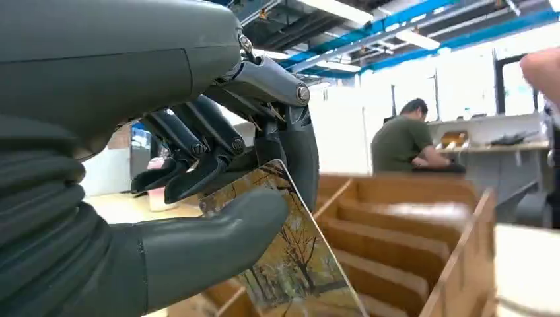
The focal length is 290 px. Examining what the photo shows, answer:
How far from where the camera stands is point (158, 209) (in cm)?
87.4

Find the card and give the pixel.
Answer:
(291, 265)
